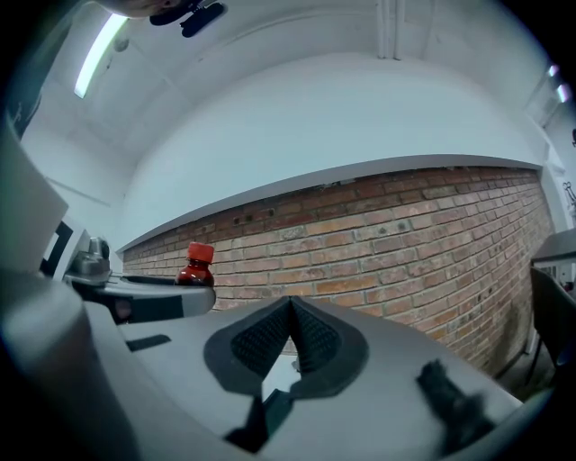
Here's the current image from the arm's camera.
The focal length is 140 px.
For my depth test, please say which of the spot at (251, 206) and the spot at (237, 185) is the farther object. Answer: spot at (251, 206)
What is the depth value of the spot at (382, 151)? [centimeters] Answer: 40.7
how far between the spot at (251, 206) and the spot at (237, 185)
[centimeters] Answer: 14.7
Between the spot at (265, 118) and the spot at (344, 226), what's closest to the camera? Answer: spot at (344, 226)
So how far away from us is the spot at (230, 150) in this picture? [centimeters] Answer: 63.6
